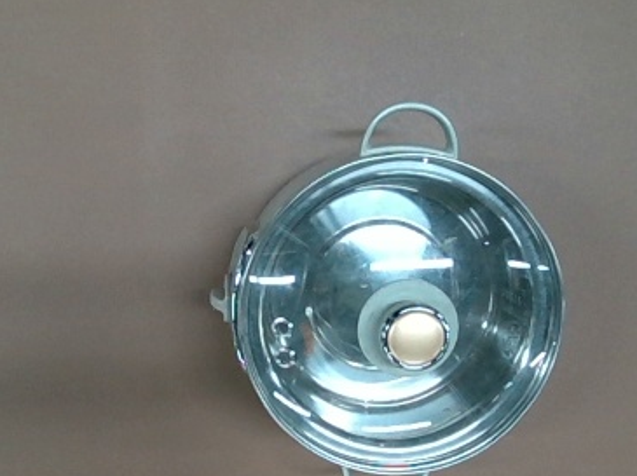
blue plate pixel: Not in frame.
pot in frame: Yes.
